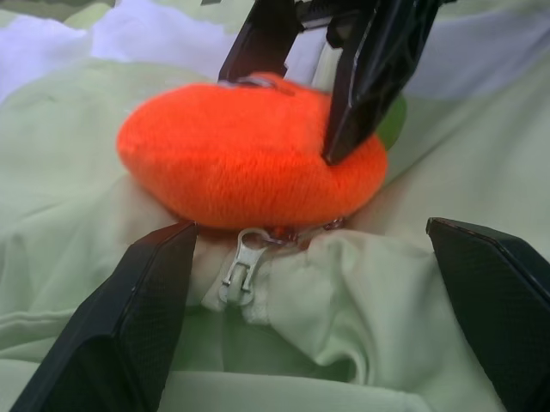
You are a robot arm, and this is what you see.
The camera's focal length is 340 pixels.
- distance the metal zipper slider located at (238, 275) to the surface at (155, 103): 0.062 meters
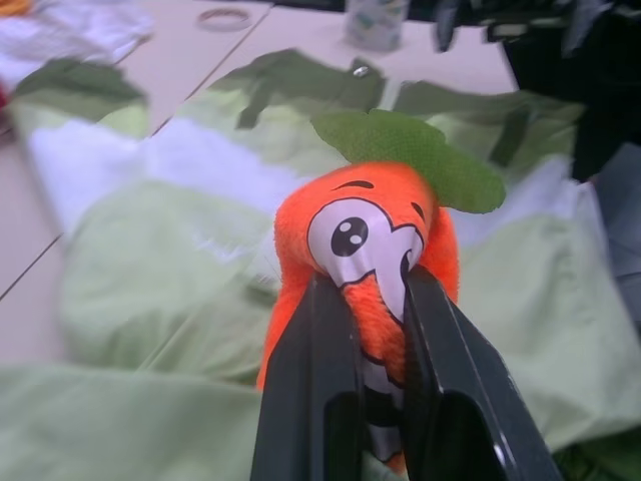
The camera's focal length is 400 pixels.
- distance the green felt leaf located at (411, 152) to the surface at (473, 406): 0.065 meters
